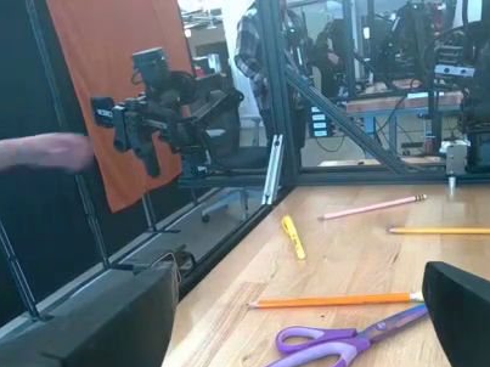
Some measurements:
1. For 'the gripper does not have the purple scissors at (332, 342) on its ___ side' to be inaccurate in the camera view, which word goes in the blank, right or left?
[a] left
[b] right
b
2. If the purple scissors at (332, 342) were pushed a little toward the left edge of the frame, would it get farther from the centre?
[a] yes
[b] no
b
